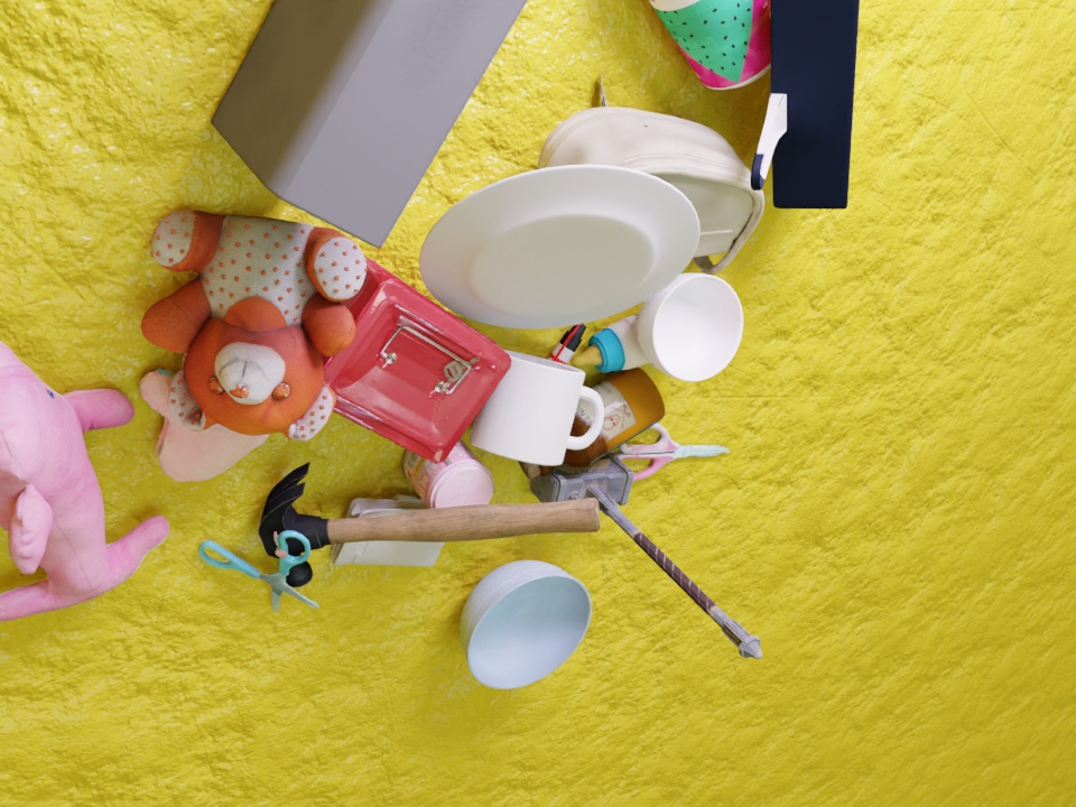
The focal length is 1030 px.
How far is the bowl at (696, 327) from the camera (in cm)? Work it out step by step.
Edge pixels: (689, 272), (690, 382)
True size: about 10.7 cm
Size in the image = sqrt((690 - 689)^2 + (382 - 272)^2) = 110 px
Distance from the camera = focal length * true size / size in the image = 1030 * 10.7 / 110 = 100.2 cm
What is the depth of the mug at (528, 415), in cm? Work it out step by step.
Edge pixels: (488, 398), (600, 431)
True size: about 11.1 cm
Size in the image = sqrt((600 - 488)^2 + (431 - 398)^2) = 117 px
Distance from the camera = focal length * true size / size in the image = 1030 * 11.1 / 117 = 97.7 cm
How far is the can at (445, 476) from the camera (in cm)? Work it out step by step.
Edge pixels: (404, 473), (491, 473)
True size: about 8.3 cm
Size in the image = 491 - 404 = 87 px
Distance from the camera = focal length * true size / size in the image = 1030 * 8.3 / 87 = 98.3 cm
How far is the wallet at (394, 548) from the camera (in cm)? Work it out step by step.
Edge pixels: (333, 546), (441, 549)
True size: about 10.8 cm
Size in the image = sqrt((441 - 333)^2 + (549 - 546)^2) = 108 px
Distance from the camera = focal length * true size / size in the image = 1030 * 10.8 / 108 = 103.0 cm
